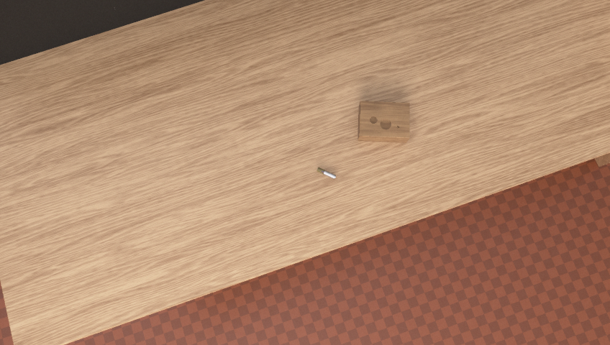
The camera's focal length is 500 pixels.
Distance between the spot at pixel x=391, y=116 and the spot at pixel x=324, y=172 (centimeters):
19.5
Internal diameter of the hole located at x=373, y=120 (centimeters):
1.7
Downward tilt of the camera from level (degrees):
78
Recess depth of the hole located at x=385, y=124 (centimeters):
0.8
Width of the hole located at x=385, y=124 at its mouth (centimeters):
2.4
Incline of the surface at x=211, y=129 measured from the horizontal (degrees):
0
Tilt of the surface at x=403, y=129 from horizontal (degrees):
0
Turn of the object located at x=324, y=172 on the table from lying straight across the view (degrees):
25
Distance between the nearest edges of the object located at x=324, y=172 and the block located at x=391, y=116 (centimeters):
9.6
